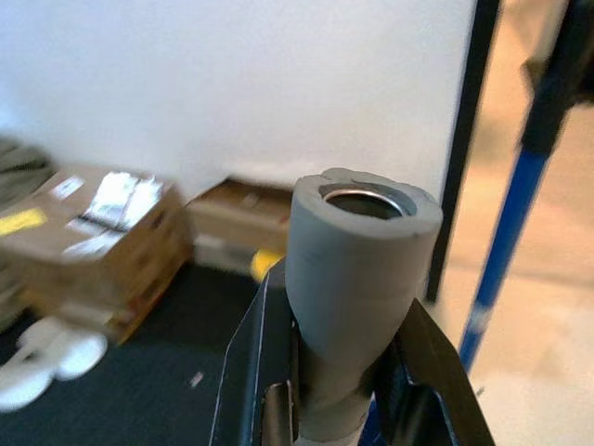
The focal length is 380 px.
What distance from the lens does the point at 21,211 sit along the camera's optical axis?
0.921 m

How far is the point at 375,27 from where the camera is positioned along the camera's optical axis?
0.608m

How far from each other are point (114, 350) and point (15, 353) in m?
0.270

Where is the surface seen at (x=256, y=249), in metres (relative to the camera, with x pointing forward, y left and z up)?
(0.782, 0.084, -0.067)

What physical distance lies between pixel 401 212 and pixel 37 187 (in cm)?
120.5

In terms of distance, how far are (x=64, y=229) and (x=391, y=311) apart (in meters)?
1.011

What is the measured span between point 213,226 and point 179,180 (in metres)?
0.233

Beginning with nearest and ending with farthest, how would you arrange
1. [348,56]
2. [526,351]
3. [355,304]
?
1. [355,304]
2. [348,56]
3. [526,351]

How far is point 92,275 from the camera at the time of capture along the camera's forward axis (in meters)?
0.823

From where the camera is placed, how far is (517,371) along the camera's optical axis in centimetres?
81.8

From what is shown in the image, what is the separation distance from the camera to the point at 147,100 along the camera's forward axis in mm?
837

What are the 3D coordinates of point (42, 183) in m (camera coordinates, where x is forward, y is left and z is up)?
(1.041, 0.708, 0.093)

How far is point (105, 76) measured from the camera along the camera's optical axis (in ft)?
2.723

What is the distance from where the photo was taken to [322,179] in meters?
0.076

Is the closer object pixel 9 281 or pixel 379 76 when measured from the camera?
pixel 379 76

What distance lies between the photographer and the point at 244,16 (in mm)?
659

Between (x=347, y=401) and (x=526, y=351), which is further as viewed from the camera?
(x=526, y=351)

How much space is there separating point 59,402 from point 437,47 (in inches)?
42.12

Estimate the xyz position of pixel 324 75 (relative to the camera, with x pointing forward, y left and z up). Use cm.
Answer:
(68.4, -5.0, 25.7)

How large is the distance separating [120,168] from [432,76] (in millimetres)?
806

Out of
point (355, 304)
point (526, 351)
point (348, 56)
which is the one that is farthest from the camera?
point (526, 351)

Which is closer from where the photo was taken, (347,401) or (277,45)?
(347,401)

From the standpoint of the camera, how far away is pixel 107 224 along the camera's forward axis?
0.933 m
